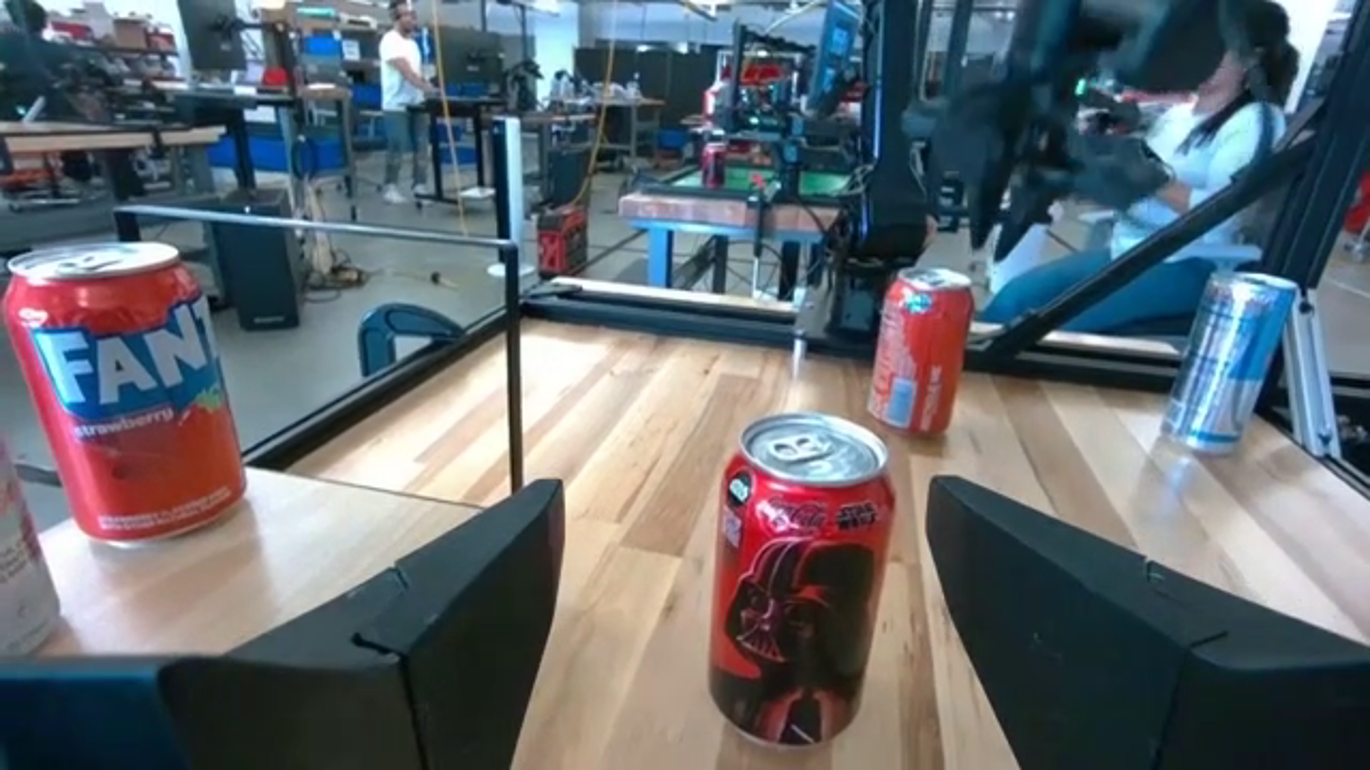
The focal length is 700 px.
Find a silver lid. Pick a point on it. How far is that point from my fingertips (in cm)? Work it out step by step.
Where the fingertips would meet: at (754, 512), depth ~ 11.0 cm
Silver lid: at (816, 450), depth ~ 25.3 cm
Ahead = object depth - fingertip depth = 25.3 - 11.0 = 14.3 cm
Right of the fingertips ~ 3.6 cm
Down from the fingertips ~ 0.2 cm
Straight-line distance = sqrt(ahead**2 + right**2 + down**2) = sqrt(14.3**2 + 3.6**2 + 0.2**2) = 14.7 cm
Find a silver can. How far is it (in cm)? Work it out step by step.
Position in the image: (1249, 298)
Opposite edges: (1192, 448), (1257, 274)
Apparent span = sqrt((1257 - 1192)**2 + (448 - 274)**2) = 186 px
Actual span ~ 13.8 cm
Distance from the camera = focal length * actual span / apparent span = 700 * 13.8 / 186 = 51.9 cm
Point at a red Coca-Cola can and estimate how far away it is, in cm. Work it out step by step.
Position in the image: (805, 516)
Opposite edges: (716, 564), (879, 592)
Apparent span = sqrt((879 - 716)**2 + (592 - 564)**2) = 165 px
Actual span ~ 5.9 cm
Distance from the camera = focal length * actual span / apparent span = 700 * 5.9 / 165 = 25.0 cm
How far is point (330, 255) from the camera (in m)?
3.73
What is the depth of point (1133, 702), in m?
0.07
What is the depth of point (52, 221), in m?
2.71
